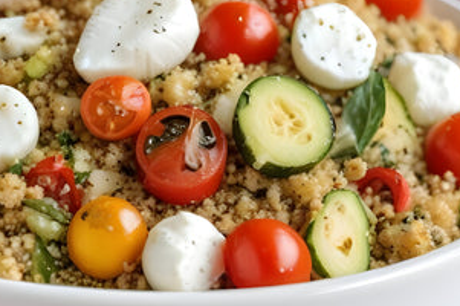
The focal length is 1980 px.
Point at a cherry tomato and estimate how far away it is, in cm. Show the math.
Pixel: (181, 155)
Endpoints: (178, 107), (184, 204)
Apparent size = sqrt((184 - 178)^2 + (204 - 107)^2) = 97 px
Physical size ≈ 2.6 cm
Depth = focal length * physical size / apparent size = 1980 * 2.6 / 97 = 53.1 cm
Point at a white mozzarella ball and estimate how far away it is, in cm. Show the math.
Pixel: (138, 32)
Endpoints: (74, 65), (193, 5)
Apparent size = sqrt((193 - 74)^2 + (65 - 5)^2) = 133 px
Physical size ≈ 3.8 cm
Depth = focal length * physical size / apparent size = 1980 * 3.8 / 133 = 56.6 cm
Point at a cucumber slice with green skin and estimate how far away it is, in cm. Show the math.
Pixel: (281, 126)
Endpoints: (245, 87), (318, 162)
Apparent size = sqrt((318 - 245)^2 + (162 - 87)^2) = 105 px
Physical size ≈ 2.9 cm
Depth = focal length * physical size / apparent size = 1980 * 2.9 / 105 = 54.7 cm
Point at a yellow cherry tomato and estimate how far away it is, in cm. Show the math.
Pixel: (106, 237)
Endpoints: (86, 273), (126, 201)
Apparent size = sqrt((126 - 86)^2 + (273 - 201)^2) = 82 px
Physical size ≈ 2.2 cm
Depth = focal length * physical size / apparent size = 1980 * 2.2 / 82 = 53.1 cm
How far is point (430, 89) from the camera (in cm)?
58.2
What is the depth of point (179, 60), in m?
0.57
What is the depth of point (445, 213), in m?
0.55
